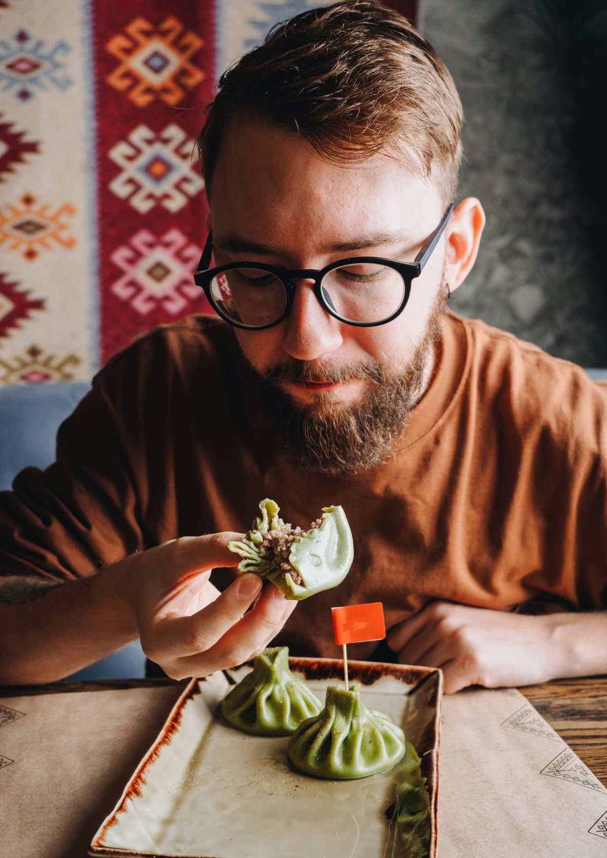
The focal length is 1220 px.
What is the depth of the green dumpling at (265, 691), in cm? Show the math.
Edge pixels: (232, 727), (298, 677)
Real size ≈ 4.6 cm
Apparent size = √((298 - 232)² + (727 - 677)²) = 83 px
Depth = focal length · real size / apparent size = 1220 · 4.6 / 83 = 67.6 cm
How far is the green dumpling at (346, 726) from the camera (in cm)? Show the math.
Edge pixels: (288, 746), (406, 747)
Real size ≈ 6.2 cm
Apparent size = √((406 - 288)² + (747 - 746)²) = 118 px
Depth = focal length · real size / apparent size = 1220 · 6.2 / 118 = 64.1 cm
